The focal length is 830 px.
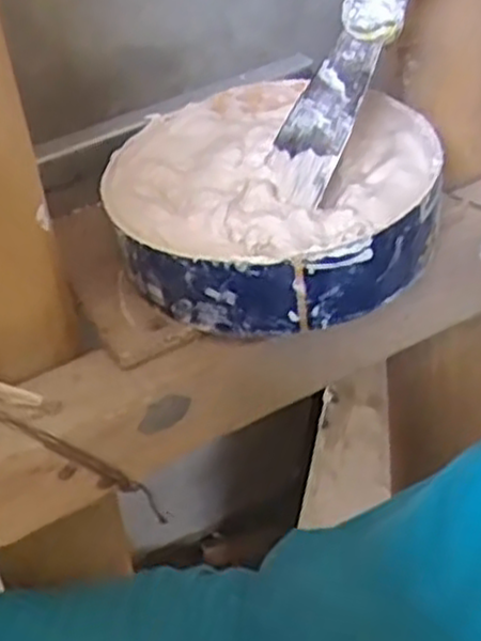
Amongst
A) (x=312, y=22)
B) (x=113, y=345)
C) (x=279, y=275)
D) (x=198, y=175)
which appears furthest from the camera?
(x=312, y=22)

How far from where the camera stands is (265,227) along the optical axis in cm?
34.3

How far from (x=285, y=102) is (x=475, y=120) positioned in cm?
9.6

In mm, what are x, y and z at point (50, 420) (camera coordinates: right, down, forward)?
(-71, 37, 316)

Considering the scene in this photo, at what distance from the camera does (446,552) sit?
264 mm

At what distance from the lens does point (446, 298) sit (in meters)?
0.398

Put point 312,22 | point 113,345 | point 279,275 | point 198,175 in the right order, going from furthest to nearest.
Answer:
point 312,22
point 198,175
point 113,345
point 279,275

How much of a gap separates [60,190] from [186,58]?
10.7 centimetres

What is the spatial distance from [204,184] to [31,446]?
0.138 meters

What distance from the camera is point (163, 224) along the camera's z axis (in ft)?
1.150

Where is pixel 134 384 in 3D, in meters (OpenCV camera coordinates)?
(-0.041, 0.024, 0.325)

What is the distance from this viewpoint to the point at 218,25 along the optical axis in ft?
1.482

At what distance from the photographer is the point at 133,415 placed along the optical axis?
32.2cm

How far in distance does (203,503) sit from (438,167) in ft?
1.217

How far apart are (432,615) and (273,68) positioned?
290mm

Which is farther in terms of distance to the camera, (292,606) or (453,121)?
(453,121)

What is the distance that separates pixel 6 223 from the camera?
30.8 cm

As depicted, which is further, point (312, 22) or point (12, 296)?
point (312, 22)

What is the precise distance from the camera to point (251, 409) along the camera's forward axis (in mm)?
362

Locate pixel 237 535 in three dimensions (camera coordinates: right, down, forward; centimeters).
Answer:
(-0.2, 16.2, 63.8)

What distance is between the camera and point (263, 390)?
358mm

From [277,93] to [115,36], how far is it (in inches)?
3.48

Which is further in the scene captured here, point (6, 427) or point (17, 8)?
point (17, 8)
